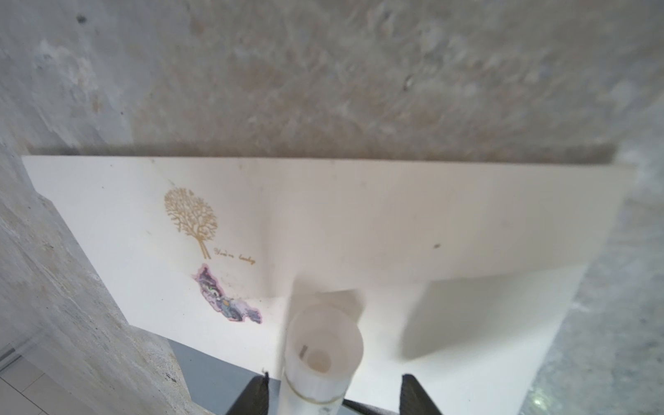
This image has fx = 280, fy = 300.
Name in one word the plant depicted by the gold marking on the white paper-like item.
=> Tree
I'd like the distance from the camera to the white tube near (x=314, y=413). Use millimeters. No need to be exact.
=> approx. 92 mm
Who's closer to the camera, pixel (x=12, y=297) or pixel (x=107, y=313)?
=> pixel (x=107, y=313)
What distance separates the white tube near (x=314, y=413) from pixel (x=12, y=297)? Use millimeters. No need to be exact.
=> approx. 437 mm
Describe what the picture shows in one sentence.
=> A white, translucent cylindrical object stands between dark gripper tips over a white paper-like item with a gold design, on a mottled grey surface.
